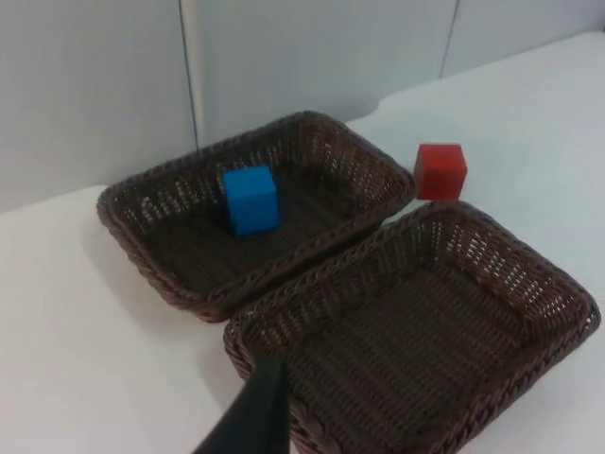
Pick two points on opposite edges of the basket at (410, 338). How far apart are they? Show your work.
Real span ≈ 19.1 cm
Edges: (348, 250), (485, 426)
Span in pixels = sqrt((485 - 348)^2 + (426 - 250)^2) = 223 px
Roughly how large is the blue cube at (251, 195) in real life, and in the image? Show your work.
Real span ≈ 6.7 cm
Edges: (246, 168), (258, 232)
Span in pixels = sqrt((258 - 246)^2 + (232 - 168)^2) = 65 px
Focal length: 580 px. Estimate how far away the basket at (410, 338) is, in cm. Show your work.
Distance = focal length * real span / span in pixels = 580 * 19.1 / 223 = 49.7 cm
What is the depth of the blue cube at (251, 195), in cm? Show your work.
Distance = focal length * real span / span in pixels = 580 * 6.7 / 65 = 59.8 cm
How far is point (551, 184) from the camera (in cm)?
72.0
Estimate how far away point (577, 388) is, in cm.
52.1
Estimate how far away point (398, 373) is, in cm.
50.9
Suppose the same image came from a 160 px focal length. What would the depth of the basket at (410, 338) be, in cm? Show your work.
Distance = focal length * real span / span in pixels = 160 * 19.1 / 223 = 13.7 cm
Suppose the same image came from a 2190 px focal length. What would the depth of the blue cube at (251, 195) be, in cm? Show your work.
Distance = focal length * real span / span in pixels = 2190 * 6.7 / 65 = 225.7 cm
